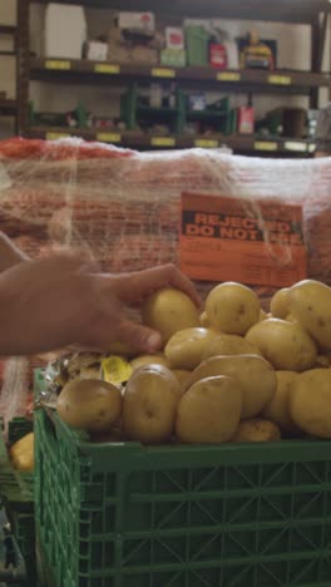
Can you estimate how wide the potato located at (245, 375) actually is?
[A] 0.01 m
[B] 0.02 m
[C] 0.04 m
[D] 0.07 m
D

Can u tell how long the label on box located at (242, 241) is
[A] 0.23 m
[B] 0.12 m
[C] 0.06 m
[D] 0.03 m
A

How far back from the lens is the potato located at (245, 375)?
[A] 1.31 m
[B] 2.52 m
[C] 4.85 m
A

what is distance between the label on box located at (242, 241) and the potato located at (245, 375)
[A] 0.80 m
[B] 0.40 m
A

